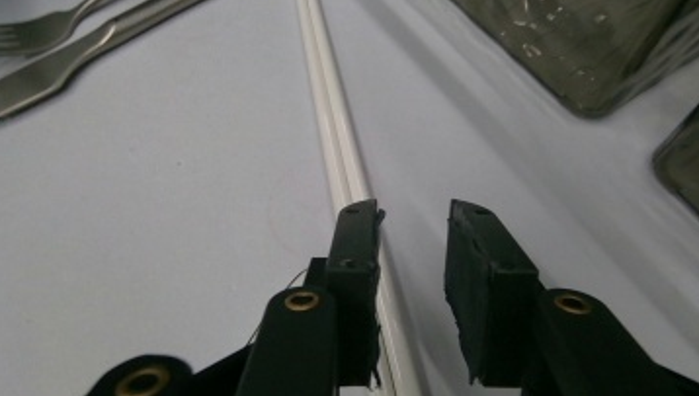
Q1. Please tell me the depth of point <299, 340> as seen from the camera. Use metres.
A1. approximately 0.061 metres

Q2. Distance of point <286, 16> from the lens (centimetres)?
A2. approximately 19.0 centimetres

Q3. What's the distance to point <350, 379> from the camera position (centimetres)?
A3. approximately 7.5 centimetres

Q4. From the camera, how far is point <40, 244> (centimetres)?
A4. approximately 15.9 centimetres

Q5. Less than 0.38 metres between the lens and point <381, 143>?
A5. yes

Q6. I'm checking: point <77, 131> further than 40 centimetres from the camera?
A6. no

